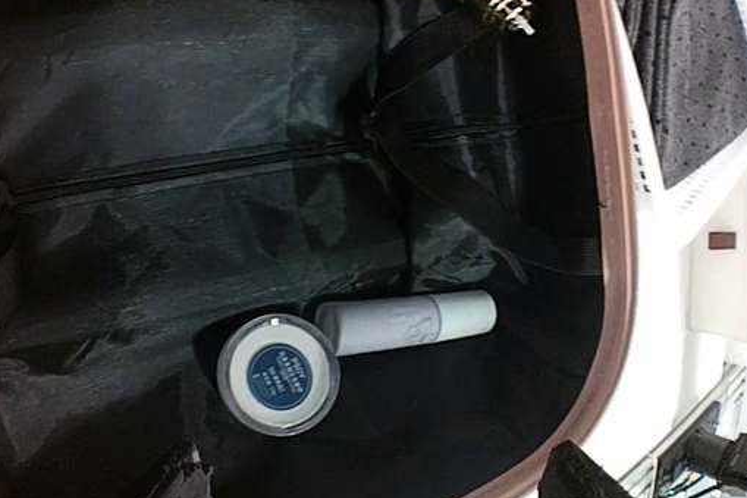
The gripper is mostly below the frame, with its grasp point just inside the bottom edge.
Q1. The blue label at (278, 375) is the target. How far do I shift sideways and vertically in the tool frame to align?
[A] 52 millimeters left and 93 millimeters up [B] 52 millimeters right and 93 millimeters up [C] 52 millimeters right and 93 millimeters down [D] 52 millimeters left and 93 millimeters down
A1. D

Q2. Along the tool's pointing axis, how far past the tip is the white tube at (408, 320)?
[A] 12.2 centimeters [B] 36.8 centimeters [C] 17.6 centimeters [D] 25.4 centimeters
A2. C

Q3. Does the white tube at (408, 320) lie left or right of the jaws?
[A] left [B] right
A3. B

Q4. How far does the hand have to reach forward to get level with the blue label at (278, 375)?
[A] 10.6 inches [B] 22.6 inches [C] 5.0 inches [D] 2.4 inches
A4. C

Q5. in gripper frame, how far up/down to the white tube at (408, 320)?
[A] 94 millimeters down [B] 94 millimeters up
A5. A

